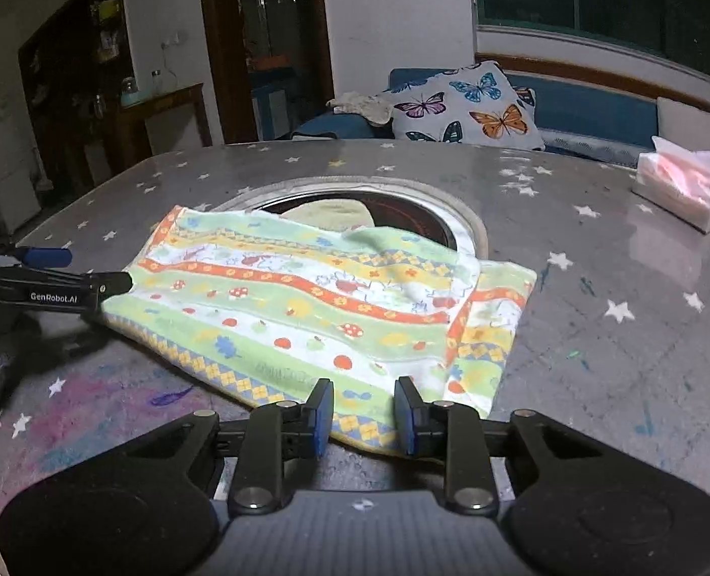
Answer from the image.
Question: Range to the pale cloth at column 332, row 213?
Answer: 355mm

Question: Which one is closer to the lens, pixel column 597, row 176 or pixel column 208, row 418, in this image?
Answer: Pixel column 208, row 418

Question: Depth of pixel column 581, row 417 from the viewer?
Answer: 152mm

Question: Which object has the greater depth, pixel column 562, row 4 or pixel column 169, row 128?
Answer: Pixel column 169, row 128

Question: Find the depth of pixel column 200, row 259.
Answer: 273mm

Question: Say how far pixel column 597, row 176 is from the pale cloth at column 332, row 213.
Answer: 362mm

